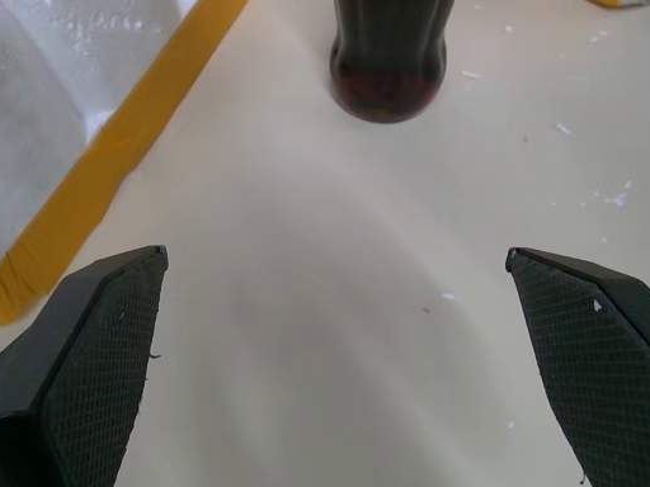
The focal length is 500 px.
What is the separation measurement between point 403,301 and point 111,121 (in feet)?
0.494

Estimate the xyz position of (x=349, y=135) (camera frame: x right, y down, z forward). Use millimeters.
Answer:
(12, -53, 245)

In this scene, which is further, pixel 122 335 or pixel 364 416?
pixel 364 416

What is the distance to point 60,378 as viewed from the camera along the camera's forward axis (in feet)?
0.194

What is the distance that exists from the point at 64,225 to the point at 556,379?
0.199 meters

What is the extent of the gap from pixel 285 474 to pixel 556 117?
0.201m

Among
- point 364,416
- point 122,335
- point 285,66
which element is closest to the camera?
point 122,335

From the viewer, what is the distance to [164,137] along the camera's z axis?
248 mm

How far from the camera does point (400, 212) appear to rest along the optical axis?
0.222m

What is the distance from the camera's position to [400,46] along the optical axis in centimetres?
21.5

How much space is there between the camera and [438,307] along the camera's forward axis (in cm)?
20.0

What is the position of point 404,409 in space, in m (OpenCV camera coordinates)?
(0.028, 0.059, 0.183)

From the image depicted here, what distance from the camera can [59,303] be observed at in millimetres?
70

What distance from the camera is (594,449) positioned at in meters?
0.078

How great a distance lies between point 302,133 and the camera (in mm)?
246

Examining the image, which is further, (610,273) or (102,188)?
(102,188)

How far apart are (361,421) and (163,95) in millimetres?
180

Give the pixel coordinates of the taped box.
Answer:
(39, 83)
